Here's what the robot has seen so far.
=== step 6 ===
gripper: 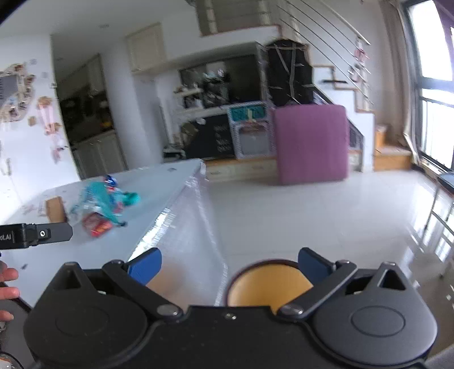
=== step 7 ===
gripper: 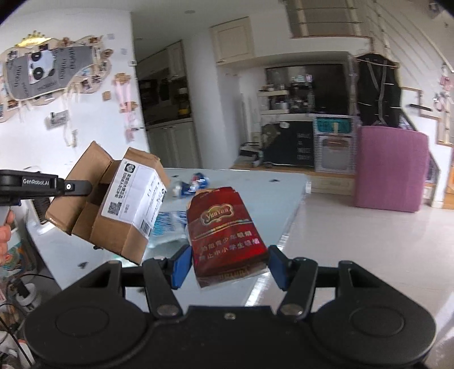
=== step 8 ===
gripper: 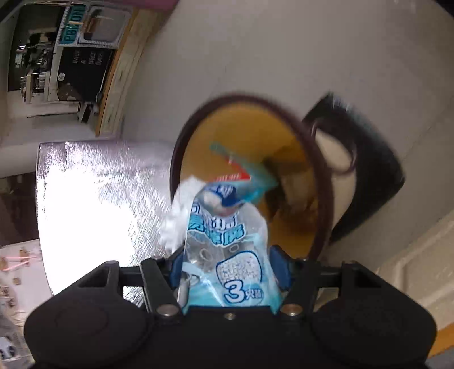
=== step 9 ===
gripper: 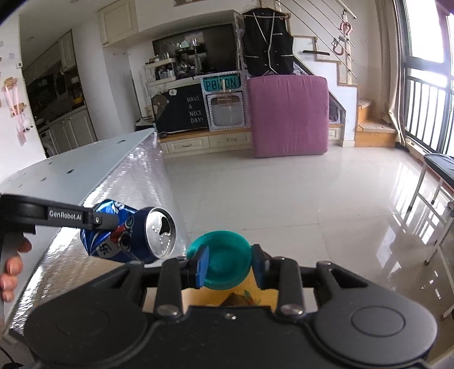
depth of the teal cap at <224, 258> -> Depth: 13 centimetres.
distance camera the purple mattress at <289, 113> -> 174 centimetres.
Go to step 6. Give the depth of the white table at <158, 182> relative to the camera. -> About 65 centimetres.
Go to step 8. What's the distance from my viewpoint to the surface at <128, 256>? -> Maybe 35 centimetres.
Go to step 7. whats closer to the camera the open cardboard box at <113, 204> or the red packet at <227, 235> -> The red packet is closer to the camera.
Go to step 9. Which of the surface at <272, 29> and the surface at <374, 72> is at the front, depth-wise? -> The surface at <272, 29> is nearer the lens.
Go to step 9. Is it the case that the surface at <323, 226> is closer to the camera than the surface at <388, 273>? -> no
